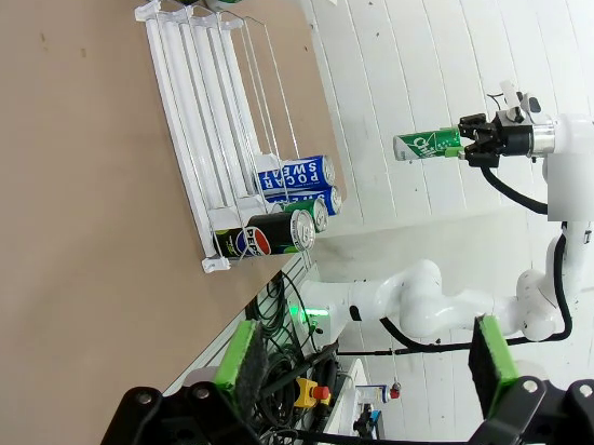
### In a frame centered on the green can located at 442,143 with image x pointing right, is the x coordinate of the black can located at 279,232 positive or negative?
negative

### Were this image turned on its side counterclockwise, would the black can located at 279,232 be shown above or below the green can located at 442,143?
below

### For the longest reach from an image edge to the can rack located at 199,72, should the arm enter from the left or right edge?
right

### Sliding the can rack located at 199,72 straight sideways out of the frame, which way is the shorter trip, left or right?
left

